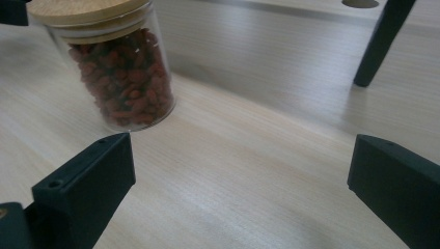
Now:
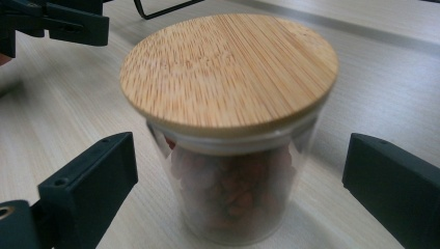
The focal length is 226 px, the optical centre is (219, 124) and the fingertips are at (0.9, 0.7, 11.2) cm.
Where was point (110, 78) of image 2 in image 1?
[38, 58]
